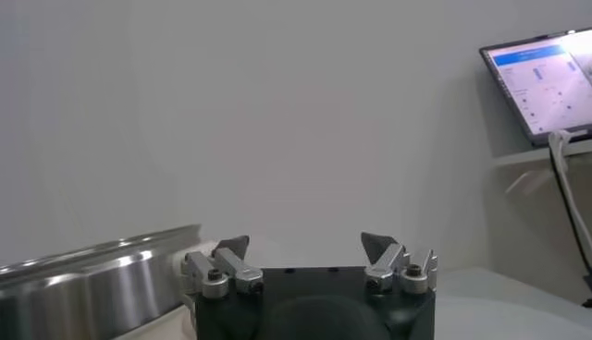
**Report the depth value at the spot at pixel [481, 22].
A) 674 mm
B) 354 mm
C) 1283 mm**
A)

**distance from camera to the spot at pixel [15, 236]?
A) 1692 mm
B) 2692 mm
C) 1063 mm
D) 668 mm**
D)

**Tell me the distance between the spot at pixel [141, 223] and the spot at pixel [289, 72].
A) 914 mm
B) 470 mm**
B)

